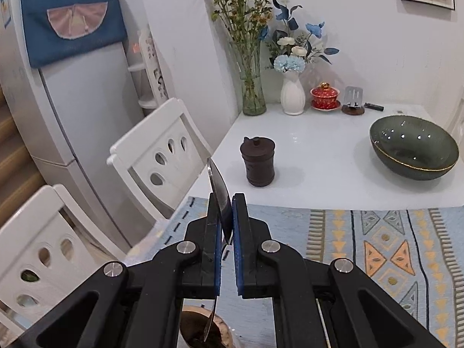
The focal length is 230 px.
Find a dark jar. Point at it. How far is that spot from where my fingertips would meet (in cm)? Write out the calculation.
Where the fingertips would meet: pixel (223, 206), depth ≈ 12.9 cm
Dark jar: pixel (256, 150), depth ≈ 50.9 cm
Ahead = object depth − fingertip depth = 50.9 − 12.9 = 38.0 cm
Right of the fingertips ≈ 7.7 cm
Down from the fingertips ≈ -1.7 cm
Distance = √(ahead² + right² + down²) = √(38.0² + 7.7² + (-1.7)²) = 38.8 cm
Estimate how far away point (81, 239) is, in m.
0.47
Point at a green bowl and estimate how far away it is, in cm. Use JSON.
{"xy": [417, 148], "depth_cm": 45.6}
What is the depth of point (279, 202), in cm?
48.7
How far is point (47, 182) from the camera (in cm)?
107.8
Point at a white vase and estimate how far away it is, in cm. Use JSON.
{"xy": [292, 92], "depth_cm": 80.0}
